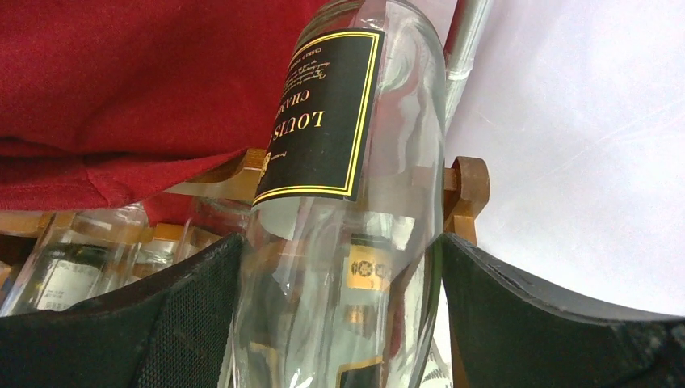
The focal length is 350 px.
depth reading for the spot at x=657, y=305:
29.7 cm
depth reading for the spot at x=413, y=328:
12.3 cm
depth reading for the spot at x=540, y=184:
33.7 cm
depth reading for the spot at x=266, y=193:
13.2 cm
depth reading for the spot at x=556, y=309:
7.2 cm
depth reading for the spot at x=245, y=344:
12.0 cm
